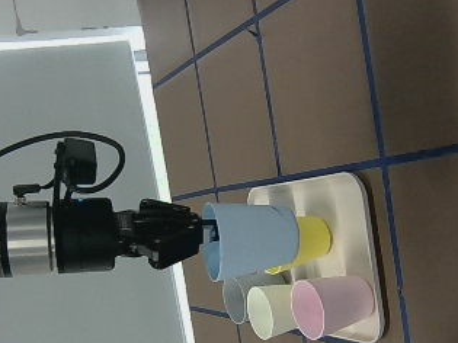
i wonder if the IKEA cup located at column 332, row 304 is wider than 10 cm
(yes/no)
No
Check the length of the IKEA cup located at column 332, row 304. Measure in cm.
10.0 cm end to end.
